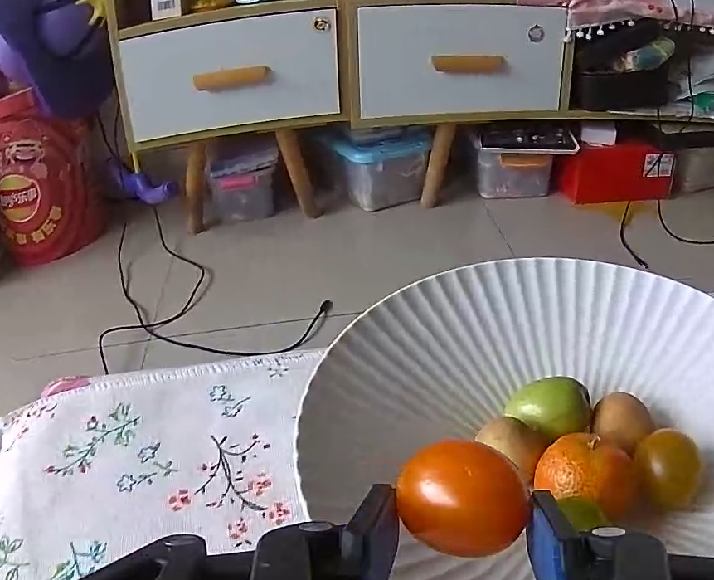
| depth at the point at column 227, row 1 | 937 mm |
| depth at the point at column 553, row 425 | 219 mm |
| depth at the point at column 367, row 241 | 1061 mm |
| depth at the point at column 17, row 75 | 944 mm |
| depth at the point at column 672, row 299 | 260 mm |
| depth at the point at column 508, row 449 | 208 mm |
